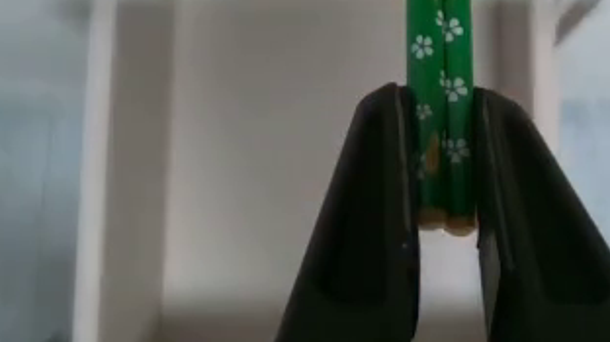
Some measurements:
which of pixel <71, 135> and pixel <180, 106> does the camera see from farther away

pixel <71, 135>

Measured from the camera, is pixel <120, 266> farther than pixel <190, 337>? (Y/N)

N

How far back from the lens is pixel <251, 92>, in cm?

63.3

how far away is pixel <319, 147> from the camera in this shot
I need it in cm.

62.1

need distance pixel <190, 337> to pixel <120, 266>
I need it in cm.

12.3

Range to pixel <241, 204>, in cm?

62.8

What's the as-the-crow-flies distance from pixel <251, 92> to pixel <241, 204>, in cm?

10.8

